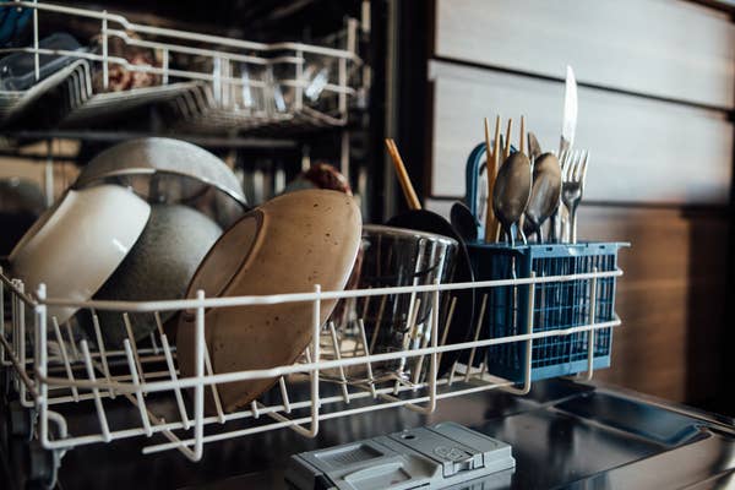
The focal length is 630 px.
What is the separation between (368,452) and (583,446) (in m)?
0.23

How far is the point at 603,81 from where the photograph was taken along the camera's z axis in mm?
1104

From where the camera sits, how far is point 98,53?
29.6 inches

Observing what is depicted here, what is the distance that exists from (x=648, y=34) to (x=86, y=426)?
3.69 feet

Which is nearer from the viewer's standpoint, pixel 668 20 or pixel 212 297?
pixel 212 297

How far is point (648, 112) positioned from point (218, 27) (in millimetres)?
824

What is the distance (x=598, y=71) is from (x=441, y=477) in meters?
0.86

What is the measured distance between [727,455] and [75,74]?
0.77 m

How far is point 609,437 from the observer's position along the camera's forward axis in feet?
2.06

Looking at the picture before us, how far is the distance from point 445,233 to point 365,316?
0.36ft

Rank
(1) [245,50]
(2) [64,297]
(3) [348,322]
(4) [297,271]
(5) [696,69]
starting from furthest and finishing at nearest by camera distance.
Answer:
(5) [696,69], (1) [245,50], (3) [348,322], (2) [64,297], (4) [297,271]

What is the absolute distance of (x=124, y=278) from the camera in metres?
0.63

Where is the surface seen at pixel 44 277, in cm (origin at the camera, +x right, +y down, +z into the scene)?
(-27, 3, 53)

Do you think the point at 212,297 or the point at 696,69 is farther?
the point at 696,69

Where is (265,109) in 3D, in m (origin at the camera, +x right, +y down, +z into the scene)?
(-0.15, -0.19, 0.90)

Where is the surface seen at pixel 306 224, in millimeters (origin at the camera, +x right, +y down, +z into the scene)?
(-45, -15, 462)

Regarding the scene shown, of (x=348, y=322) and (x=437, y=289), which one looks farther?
(x=348, y=322)

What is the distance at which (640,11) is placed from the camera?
115 cm

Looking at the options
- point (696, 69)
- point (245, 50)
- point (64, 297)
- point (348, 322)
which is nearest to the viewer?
point (64, 297)

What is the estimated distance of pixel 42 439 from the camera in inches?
13.6

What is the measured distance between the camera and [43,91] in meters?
0.72

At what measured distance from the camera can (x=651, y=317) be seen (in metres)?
1.25

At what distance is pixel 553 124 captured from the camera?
40.7 inches
